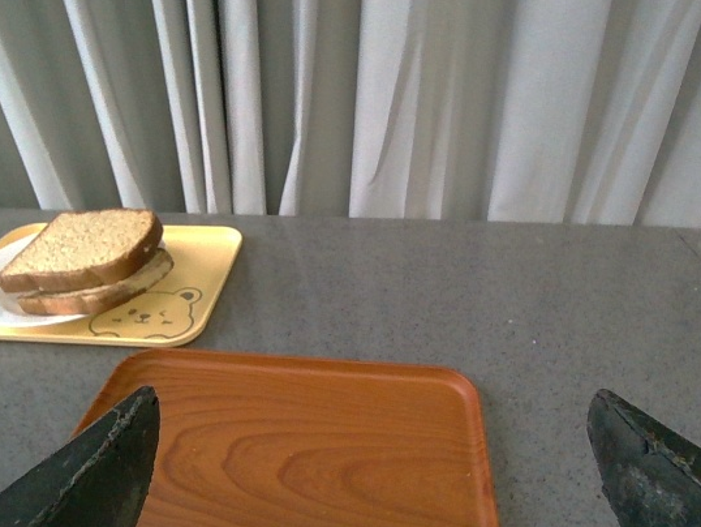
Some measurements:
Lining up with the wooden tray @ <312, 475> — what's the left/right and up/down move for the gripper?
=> left by 2.2 cm, down by 22.6 cm
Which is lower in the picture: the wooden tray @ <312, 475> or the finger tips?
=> the wooden tray @ <312, 475>
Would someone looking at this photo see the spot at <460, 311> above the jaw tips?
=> yes
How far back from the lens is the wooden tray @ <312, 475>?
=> approximately 36.3 cm
